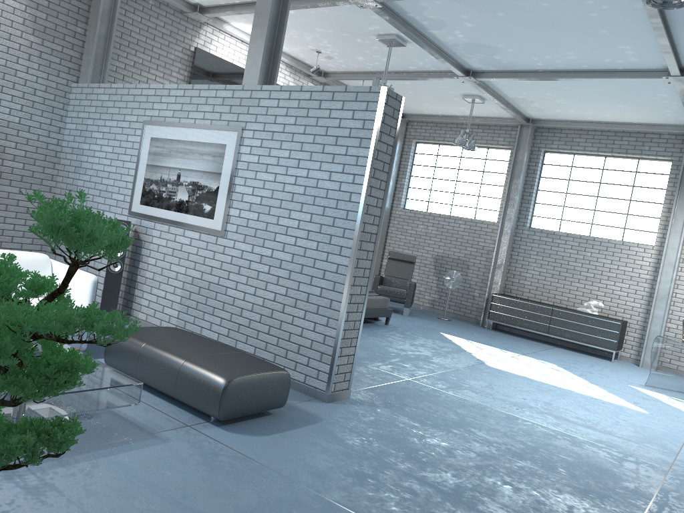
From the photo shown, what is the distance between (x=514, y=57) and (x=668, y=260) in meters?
4.43

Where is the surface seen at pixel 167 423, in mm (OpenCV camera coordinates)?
(-1076, 1026, 3648)

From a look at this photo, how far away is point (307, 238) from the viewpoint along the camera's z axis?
488cm

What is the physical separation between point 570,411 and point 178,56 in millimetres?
6718

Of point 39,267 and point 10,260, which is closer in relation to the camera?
point 10,260

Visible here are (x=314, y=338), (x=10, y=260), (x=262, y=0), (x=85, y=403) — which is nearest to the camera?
(x=10, y=260)

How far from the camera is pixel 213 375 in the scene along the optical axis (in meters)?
3.75

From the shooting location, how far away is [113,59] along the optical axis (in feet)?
24.7

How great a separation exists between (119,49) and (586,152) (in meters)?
7.96

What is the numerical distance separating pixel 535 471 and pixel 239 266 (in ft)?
9.59

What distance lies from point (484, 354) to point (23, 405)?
6.34 m

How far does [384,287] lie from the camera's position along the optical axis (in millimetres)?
10810

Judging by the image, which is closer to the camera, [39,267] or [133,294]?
[39,267]

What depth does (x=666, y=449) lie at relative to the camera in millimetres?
5111

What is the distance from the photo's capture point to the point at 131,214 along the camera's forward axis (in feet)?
20.5

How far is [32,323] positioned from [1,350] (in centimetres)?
8

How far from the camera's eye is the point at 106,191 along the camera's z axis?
658 cm

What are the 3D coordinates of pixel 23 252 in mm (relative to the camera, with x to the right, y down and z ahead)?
(-2613, -30, 4862)

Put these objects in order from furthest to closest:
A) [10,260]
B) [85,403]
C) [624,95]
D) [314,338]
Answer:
[624,95] → [314,338] → [85,403] → [10,260]

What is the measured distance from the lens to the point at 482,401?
5586 mm

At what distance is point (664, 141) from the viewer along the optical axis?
392 inches

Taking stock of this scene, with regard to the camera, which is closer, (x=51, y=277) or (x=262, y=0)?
(x=51, y=277)

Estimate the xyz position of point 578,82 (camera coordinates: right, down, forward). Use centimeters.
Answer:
(336, -247, 841)
